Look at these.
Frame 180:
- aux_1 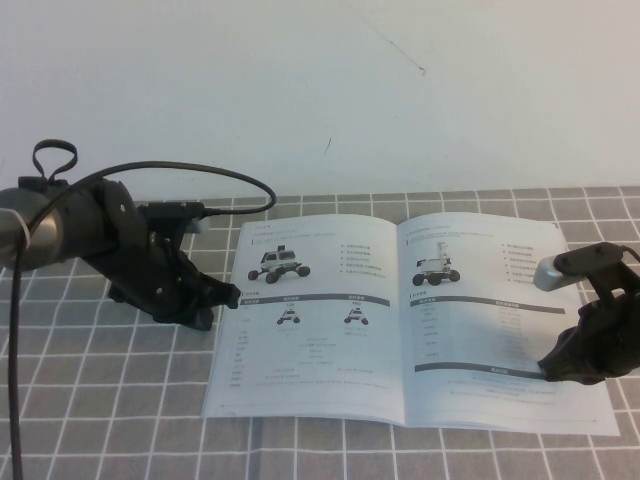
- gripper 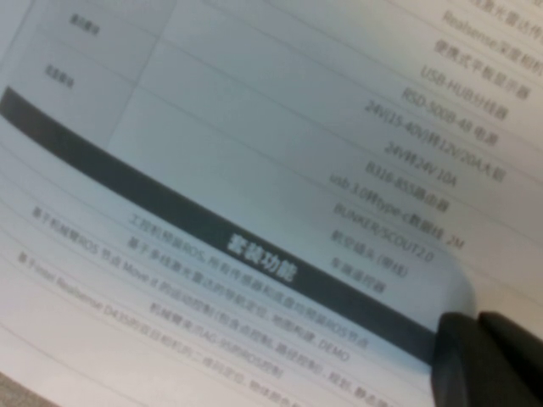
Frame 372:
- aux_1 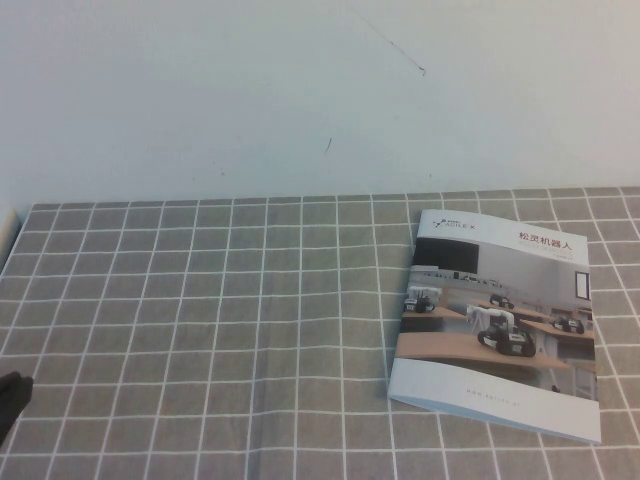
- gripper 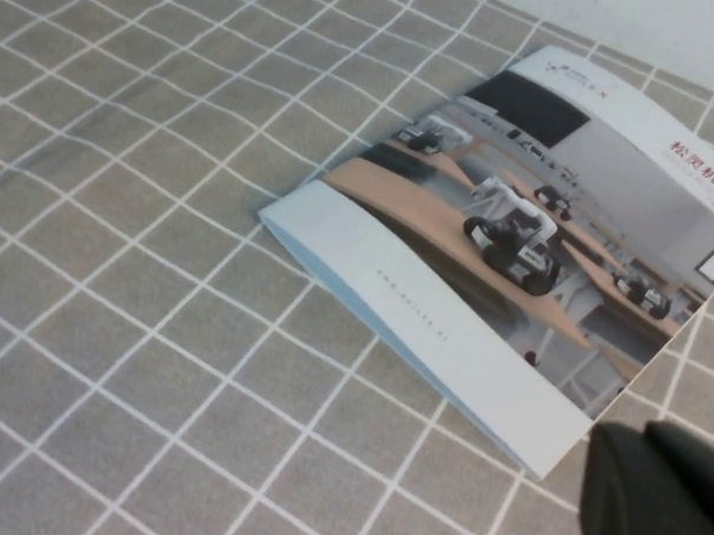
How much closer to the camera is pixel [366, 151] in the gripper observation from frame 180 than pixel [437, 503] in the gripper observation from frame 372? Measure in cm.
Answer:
20.6 cm
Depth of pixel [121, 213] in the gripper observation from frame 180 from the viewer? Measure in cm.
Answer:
12.7 cm
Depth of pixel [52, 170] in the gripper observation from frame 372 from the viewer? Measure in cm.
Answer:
41.0 cm
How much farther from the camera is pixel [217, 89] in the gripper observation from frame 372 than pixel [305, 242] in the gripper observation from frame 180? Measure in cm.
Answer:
34.6 cm
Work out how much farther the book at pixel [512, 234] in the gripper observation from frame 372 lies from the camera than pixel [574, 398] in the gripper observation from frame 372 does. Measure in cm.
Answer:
5.7 cm
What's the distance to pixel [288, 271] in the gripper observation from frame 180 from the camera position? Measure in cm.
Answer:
12.4 cm
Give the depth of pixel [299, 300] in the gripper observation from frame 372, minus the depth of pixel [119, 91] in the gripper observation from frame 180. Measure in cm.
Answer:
25.6 cm
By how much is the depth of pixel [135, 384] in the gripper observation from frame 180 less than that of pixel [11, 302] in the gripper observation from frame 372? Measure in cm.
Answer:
22.5 cm
